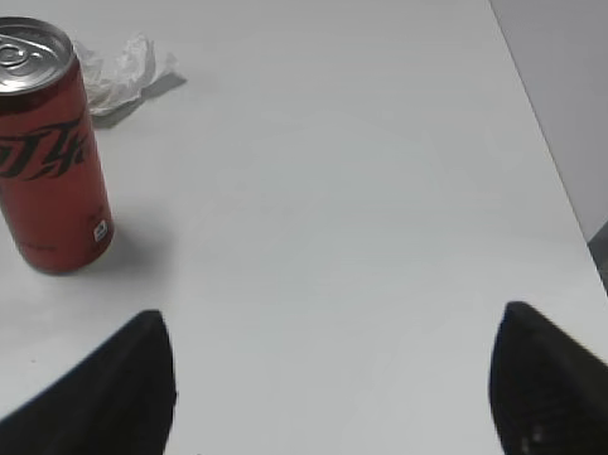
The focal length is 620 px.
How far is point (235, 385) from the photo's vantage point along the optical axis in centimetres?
35.1

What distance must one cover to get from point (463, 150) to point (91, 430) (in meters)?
0.43

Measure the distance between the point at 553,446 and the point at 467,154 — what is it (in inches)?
16.03

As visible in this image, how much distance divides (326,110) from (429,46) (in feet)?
0.45

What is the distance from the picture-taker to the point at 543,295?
407 mm

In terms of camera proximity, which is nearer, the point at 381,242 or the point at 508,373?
the point at 508,373

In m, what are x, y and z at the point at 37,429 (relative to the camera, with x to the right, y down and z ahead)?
(-0.033, 0.025, 0.081)

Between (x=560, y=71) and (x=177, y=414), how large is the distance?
38.1cm

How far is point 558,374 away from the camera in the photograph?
0.296ft

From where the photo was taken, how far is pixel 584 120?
1.477 feet

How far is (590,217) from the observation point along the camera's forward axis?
437 millimetres

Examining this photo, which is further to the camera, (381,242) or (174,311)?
(381,242)

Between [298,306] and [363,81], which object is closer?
[298,306]

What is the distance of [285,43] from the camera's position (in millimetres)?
536

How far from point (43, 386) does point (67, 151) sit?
0.13 m

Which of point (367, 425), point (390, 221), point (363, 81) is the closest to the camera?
point (367, 425)

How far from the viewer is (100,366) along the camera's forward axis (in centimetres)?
9.7

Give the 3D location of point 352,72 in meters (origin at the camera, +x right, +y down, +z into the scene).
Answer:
(0.041, -0.131, 0.523)

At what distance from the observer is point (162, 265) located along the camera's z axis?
392mm

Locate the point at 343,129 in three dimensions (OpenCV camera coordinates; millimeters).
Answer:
(31, -77, 481)

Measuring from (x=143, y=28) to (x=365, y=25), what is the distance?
0.19m

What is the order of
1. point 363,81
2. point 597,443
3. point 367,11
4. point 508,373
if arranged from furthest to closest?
point 367,11 → point 363,81 → point 508,373 → point 597,443

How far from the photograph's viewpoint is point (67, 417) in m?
0.08
